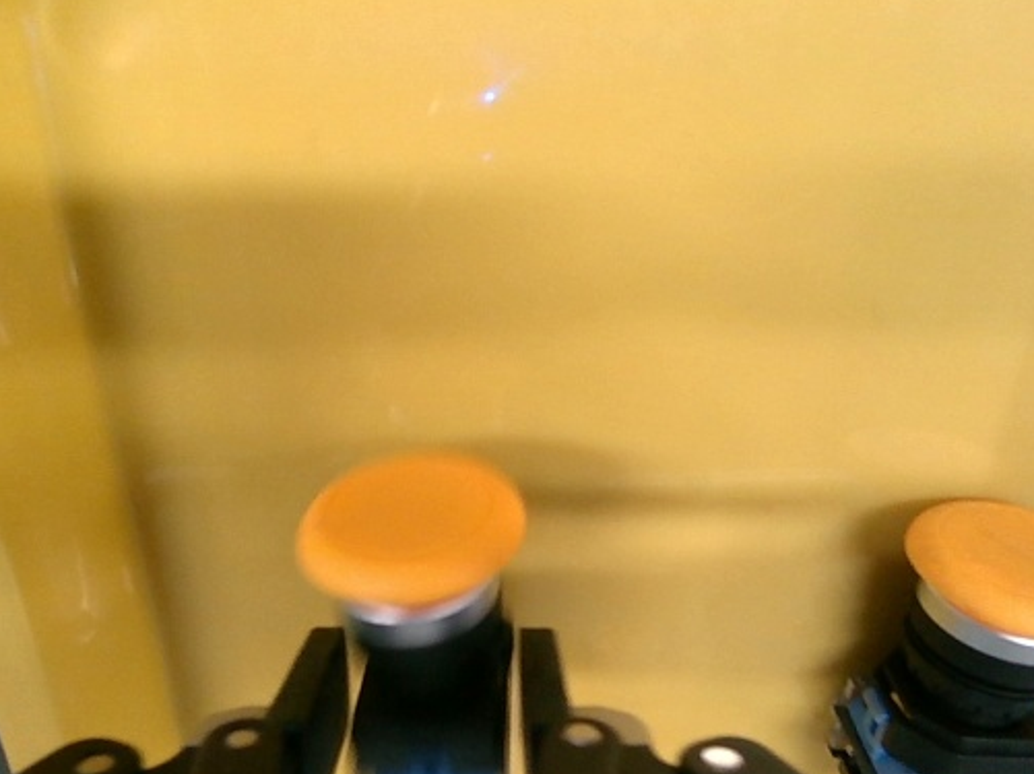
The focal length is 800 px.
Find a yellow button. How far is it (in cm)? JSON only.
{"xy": [415, 529], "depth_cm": 12.9}
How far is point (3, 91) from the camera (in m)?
0.14
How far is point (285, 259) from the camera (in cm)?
15.6
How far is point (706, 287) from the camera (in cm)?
15.5
